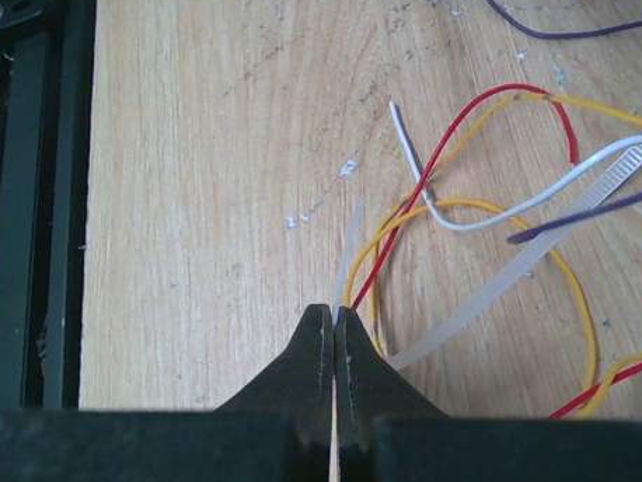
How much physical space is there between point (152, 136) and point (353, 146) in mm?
92

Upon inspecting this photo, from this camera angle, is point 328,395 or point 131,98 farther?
point 131,98

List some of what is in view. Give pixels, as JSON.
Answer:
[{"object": "zip tie strap", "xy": [537, 248]}]

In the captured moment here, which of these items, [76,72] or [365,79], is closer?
[365,79]

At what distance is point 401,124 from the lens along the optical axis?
0.206m

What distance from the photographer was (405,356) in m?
0.176

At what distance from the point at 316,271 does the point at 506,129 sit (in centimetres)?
8.4

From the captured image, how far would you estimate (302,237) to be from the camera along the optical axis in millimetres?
203

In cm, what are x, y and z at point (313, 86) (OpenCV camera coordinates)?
(-0.3, -6.3, 22.5)

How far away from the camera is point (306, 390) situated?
87 millimetres

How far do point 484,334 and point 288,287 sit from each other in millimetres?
70

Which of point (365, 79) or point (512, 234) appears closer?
point (512, 234)

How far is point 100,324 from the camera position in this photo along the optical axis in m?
0.217

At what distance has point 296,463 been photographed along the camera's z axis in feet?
0.132

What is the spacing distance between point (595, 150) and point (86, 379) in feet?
0.659

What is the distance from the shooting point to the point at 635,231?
0.546 ft

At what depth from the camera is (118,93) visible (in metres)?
0.258

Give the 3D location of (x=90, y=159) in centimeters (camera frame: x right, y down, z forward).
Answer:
(-10.2, -3.6, 24.9)
